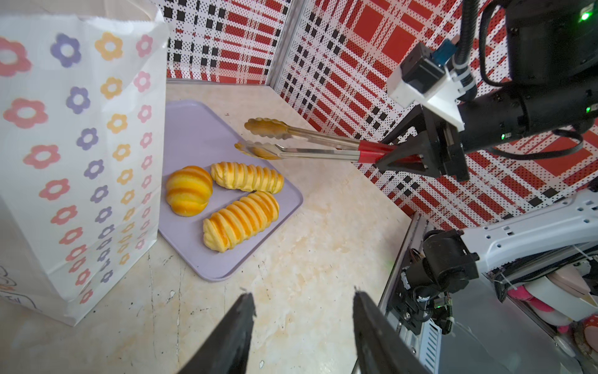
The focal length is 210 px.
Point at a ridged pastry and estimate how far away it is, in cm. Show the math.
Pixel: (250, 214)
Opposite edges: (204, 241), (275, 200)
Size in the image = √((275 - 204)² + (241 - 200)²) = 82 px
True size ≈ 13.8 cm
Distance from the camera = focal length × true size / size in the image = 210 × 13.8 / 82 = 35.3 cm
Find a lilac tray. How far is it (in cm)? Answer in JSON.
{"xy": [200, 139], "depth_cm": 46.8}
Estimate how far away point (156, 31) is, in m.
0.140
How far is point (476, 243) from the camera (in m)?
0.371
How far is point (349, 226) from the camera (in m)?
0.515
